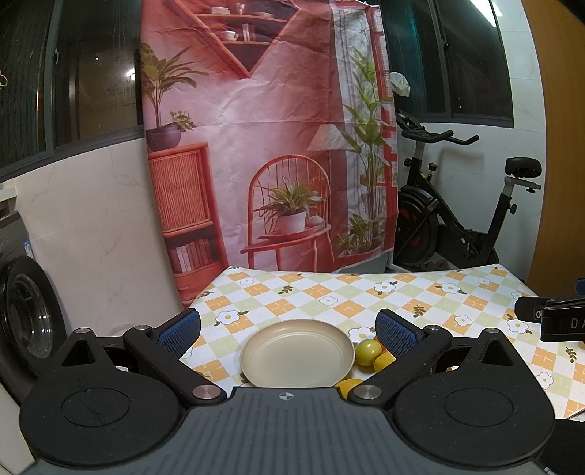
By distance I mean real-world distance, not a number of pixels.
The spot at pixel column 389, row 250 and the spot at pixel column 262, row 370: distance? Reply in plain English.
distance from the spot at pixel column 389, row 250 to the spot at pixel column 262, row 370 is roughly 1.351 m
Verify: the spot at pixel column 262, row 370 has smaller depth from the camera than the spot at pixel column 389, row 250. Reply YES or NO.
YES
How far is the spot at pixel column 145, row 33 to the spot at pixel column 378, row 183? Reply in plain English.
Taking depth into account, the spot at pixel column 145, row 33 and the spot at pixel column 378, row 183 are 1.310 m apart.
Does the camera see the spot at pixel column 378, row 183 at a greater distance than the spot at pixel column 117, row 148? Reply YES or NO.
YES
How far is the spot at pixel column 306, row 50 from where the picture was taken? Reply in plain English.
From the lens, the spot at pixel column 306, row 50 is about 0.968 m away.
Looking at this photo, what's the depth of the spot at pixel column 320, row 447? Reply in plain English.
The estimated depth of the spot at pixel column 320, row 447 from the camera is 0.043 m.
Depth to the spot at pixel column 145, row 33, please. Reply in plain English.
Relative to the camera, the spot at pixel column 145, row 33 sits at a depth of 0.643 m.
